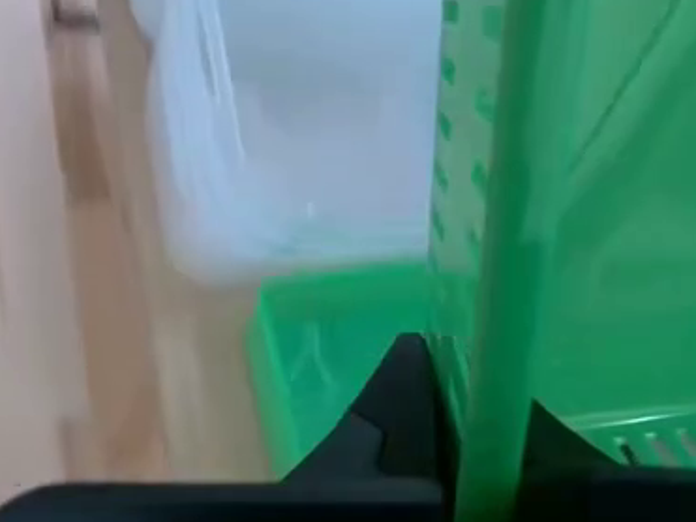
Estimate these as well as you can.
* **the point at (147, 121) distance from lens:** 14in.
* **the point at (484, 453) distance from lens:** 3in.
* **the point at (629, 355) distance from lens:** 7in.
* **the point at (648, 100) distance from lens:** 6in.
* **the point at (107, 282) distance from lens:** 18in.
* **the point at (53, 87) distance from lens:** 19in.
